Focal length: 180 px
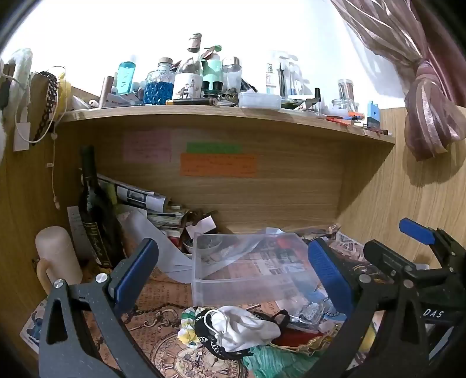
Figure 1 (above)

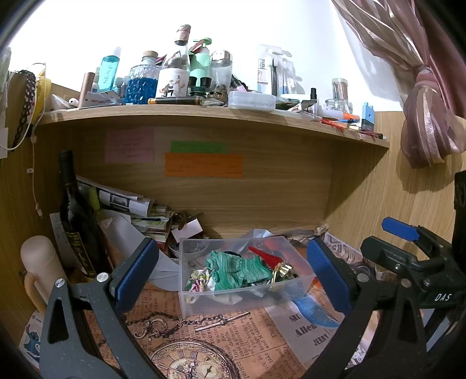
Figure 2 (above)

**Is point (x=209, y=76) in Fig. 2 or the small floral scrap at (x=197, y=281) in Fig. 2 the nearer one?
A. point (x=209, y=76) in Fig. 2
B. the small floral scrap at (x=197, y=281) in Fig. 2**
B

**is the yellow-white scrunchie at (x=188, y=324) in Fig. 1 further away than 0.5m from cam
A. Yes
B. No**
B

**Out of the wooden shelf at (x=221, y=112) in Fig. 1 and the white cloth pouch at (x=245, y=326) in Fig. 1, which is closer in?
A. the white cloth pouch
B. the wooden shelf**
A

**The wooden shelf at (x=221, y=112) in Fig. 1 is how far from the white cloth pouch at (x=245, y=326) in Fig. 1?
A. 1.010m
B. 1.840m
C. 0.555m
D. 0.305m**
D

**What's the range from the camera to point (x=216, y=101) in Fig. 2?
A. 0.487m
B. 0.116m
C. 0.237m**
C

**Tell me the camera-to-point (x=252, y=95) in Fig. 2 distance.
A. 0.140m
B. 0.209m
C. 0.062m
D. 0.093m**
B

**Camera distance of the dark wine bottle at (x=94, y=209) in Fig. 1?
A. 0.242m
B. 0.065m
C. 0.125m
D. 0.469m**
A

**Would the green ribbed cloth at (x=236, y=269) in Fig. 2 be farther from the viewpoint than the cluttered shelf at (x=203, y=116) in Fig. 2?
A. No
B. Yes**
B

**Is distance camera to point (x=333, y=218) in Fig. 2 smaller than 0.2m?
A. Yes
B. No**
B

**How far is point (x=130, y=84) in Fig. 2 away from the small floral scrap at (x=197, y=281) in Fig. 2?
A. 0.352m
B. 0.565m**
A

